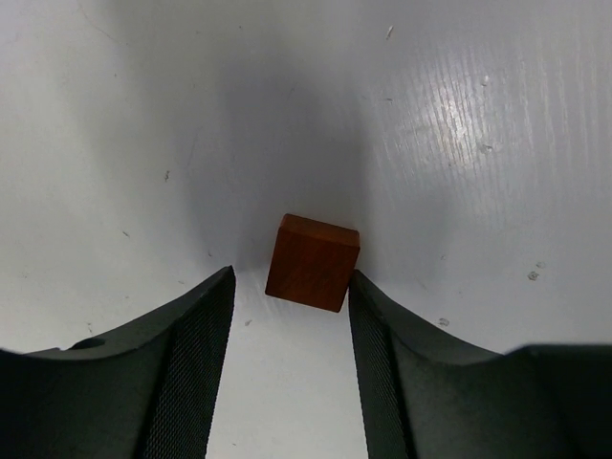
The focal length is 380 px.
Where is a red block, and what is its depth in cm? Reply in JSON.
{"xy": [313, 263], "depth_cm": 13.6}
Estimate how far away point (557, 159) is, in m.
0.125
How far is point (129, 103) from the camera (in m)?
0.132
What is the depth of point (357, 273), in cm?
13.9
